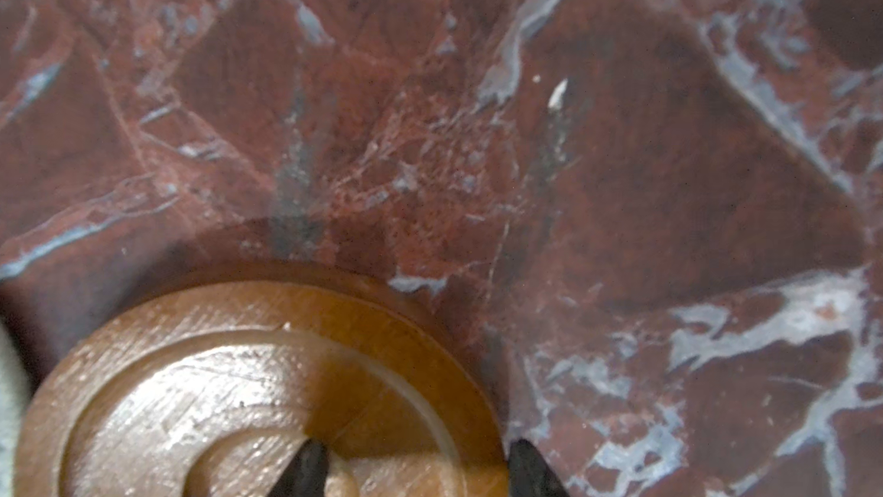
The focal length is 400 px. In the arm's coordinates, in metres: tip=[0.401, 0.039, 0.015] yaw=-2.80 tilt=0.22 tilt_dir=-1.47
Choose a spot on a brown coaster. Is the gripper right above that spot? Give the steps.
Brown coaster: pixel (171, 419)
Going straight down, the gripper lands at: (405, 456)
Offset right in the picture ≈ -0.050 m
Offset up in the picture ≈ 0.014 m
Picture right, in the arm's axes = (cos(yaw), sin(yaw)) = (cos(-2.80), sin(-2.80)) = (-0.942, -0.335)
Picture up, in the arm's axes = (-sin(yaw), cos(yaw)) = (0.335, -0.942)
Move = offset right × picture right + offset up × picture up = -0.050 × (-0.942, -0.335) + 0.014 × (0.335, -0.942) = (0.052, 0.004) m
New position = tip + move = (0.401, 0.039) + (0.052, 0.004) = (0.453, 0.043) m
Distance to move = √(0.052² + 0.004²) = 0.052 m
Lined up (within 0.02 m)? 0.052 ≥ 0.02, so no
